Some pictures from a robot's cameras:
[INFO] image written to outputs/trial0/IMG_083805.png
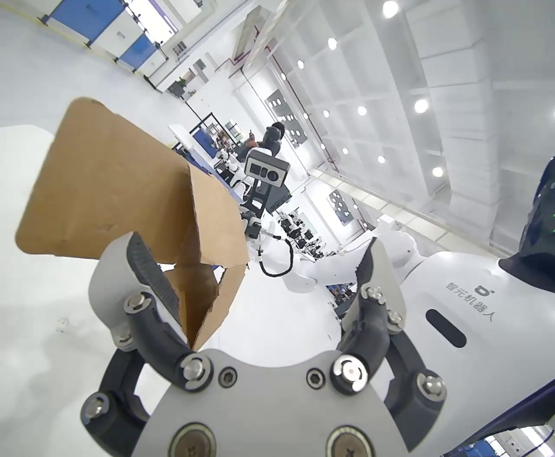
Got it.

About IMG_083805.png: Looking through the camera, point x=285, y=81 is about 8.35 m away.
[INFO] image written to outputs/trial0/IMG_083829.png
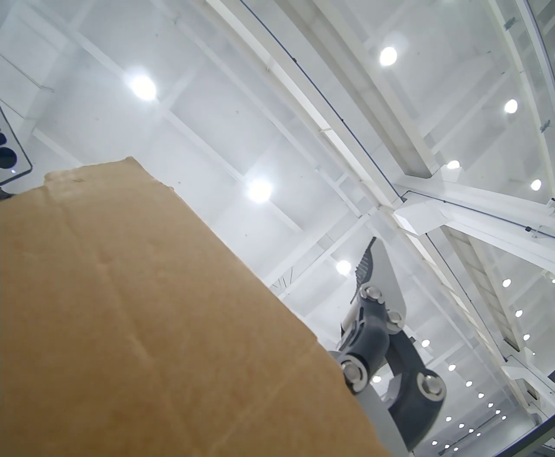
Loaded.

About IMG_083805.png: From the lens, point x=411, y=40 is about 5.57 m away.
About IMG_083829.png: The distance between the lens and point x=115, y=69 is 5.15 m.
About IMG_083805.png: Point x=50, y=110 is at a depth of 1.69 m.
